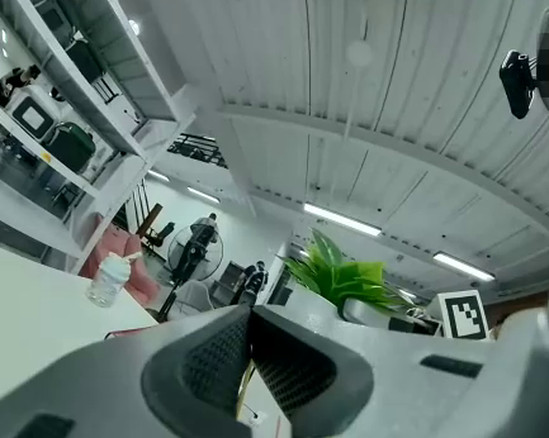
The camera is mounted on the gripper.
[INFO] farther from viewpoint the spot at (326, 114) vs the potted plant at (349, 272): The spot at (326, 114)
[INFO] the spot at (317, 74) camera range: 1.53 metres
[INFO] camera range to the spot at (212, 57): 1.69 metres
